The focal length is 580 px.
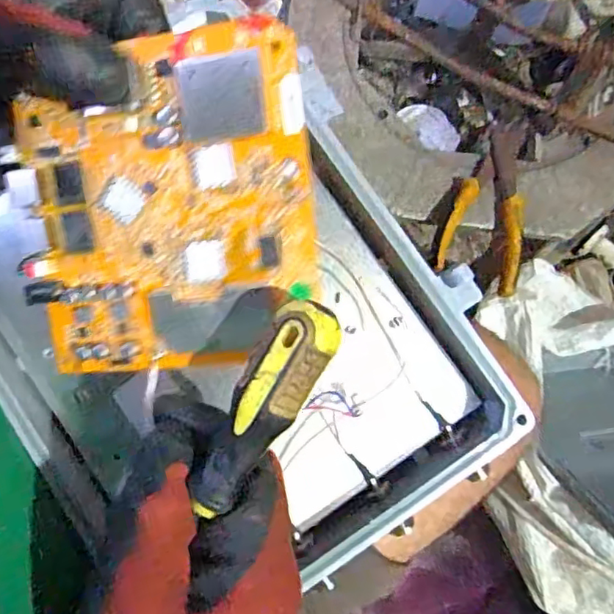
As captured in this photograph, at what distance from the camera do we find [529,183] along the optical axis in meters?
0.55

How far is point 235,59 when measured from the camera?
8.36 inches

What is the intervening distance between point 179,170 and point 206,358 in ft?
0.26

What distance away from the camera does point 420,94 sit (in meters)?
0.96

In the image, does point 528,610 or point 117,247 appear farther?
point 528,610

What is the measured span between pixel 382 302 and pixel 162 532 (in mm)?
172

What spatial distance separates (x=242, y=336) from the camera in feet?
0.78

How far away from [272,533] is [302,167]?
13.5 cm

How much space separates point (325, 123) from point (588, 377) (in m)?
0.58

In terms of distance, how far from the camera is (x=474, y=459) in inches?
11.60

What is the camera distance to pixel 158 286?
0.24 metres

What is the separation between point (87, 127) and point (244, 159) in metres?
0.07

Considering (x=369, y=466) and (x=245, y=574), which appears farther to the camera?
(x=369, y=466)

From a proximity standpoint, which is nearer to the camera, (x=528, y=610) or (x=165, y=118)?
(x=165, y=118)

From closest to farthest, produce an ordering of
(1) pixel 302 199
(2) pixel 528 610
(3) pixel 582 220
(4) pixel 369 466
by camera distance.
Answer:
(1) pixel 302 199
(4) pixel 369 466
(3) pixel 582 220
(2) pixel 528 610

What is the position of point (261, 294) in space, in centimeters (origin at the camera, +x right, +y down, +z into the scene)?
(-1.9, -0.5, 23.2)

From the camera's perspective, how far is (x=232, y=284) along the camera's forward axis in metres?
0.23

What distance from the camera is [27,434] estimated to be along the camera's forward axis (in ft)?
0.91

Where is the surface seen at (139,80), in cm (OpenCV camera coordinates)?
(-6.6, -8.9, 21.7)

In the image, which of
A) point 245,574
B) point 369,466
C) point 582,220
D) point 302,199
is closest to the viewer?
point 245,574

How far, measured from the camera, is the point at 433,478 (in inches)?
11.54

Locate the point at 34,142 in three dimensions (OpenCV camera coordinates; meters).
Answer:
(-0.114, -0.069, 0.228)
